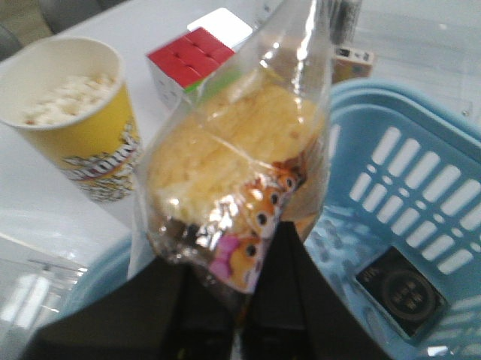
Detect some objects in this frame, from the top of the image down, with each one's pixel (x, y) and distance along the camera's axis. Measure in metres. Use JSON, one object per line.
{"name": "small brown box", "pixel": [350, 63], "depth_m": 0.474}
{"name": "red rubik's cube", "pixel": [177, 67], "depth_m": 0.460}
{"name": "yellow popcorn cup", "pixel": [98, 149], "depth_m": 0.358}
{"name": "blue plastic basket", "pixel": [405, 176], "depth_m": 0.343}
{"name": "clear plastic container", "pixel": [35, 285], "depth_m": 0.412}

